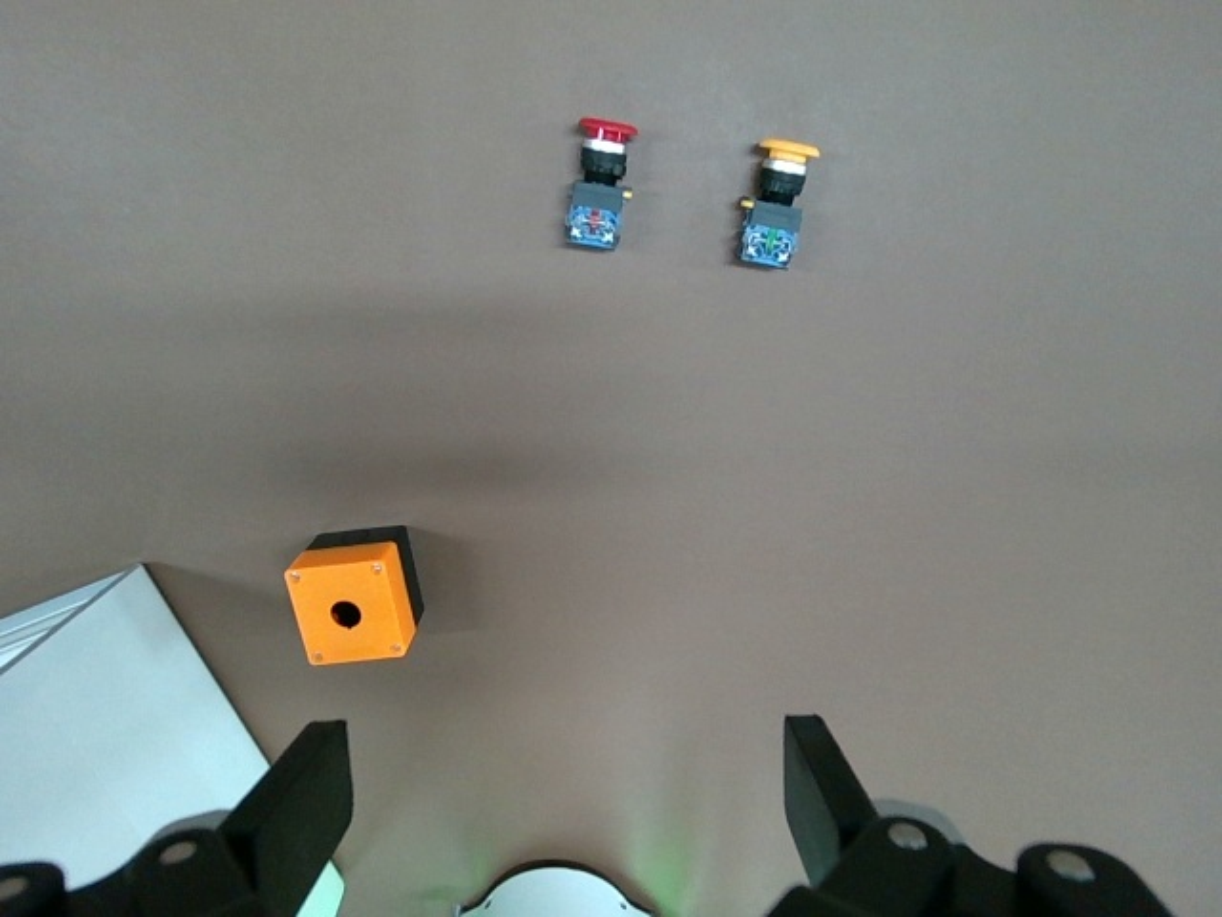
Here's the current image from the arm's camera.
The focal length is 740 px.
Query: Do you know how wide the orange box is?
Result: Around 3.4 inches, I'd say.
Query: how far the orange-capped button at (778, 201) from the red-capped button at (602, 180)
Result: ~4.5 inches
